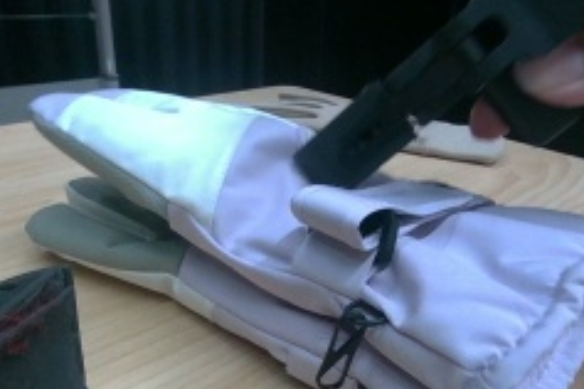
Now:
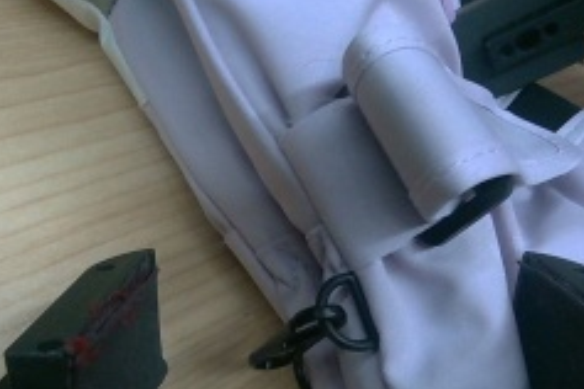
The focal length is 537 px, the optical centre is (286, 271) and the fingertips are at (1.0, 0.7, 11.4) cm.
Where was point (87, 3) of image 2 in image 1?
[161, 274]
